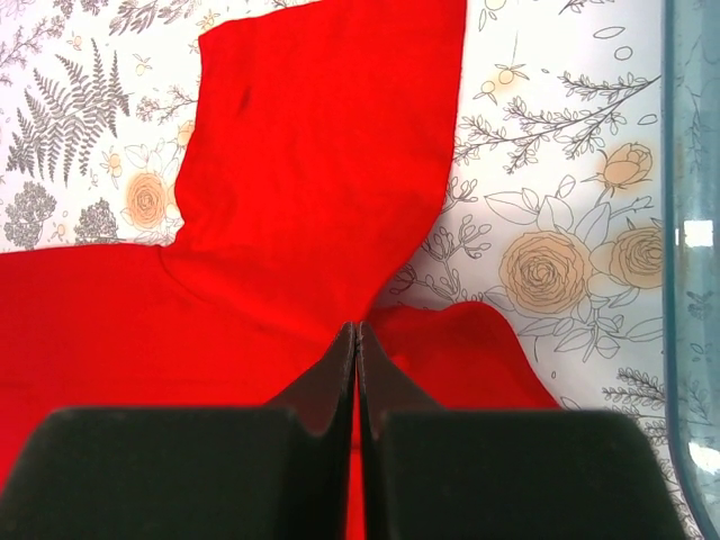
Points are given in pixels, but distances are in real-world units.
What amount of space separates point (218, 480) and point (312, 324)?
0.709 feet

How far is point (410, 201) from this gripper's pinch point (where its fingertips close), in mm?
97

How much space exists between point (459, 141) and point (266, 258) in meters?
0.13

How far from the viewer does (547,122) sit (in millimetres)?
199

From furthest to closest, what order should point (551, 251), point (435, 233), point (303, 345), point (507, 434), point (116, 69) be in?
point (116, 69)
point (303, 345)
point (435, 233)
point (551, 251)
point (507, 434)

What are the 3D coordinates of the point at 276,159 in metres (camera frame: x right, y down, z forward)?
(-0.049, -0.067, 0.256)

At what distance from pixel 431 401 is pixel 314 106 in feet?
0.68

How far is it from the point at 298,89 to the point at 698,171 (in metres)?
0.20

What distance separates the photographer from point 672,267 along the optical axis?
182mm

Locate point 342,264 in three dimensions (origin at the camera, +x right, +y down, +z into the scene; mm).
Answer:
(-10, -5, 240)

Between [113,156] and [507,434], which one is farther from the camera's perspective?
[113,156]

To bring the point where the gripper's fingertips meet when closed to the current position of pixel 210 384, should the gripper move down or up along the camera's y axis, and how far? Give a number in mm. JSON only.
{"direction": "down", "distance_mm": 51}

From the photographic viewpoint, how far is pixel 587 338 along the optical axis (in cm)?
19.7

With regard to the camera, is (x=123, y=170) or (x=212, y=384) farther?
(x=123, y=170)

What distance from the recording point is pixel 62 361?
34.2 centimetres

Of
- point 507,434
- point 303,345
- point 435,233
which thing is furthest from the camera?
point 303,345

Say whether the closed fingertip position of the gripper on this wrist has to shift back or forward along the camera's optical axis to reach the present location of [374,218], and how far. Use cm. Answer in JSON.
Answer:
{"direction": "forward", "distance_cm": 8.2}

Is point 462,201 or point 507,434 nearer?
point 507,434

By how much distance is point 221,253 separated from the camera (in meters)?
0.27

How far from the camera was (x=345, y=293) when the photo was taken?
9.37 inches

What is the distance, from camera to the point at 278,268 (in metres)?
0.26

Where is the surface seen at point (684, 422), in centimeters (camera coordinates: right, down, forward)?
(13.6, 6.2, 18.3)

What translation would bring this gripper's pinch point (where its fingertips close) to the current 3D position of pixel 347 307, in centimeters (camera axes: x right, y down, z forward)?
(-0.6, -0.2, 8.8)

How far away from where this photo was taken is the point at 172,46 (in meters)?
0.29

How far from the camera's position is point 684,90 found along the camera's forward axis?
0.581 ft

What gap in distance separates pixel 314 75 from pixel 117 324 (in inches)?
8.64

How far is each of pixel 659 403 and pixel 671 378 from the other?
0.01 m
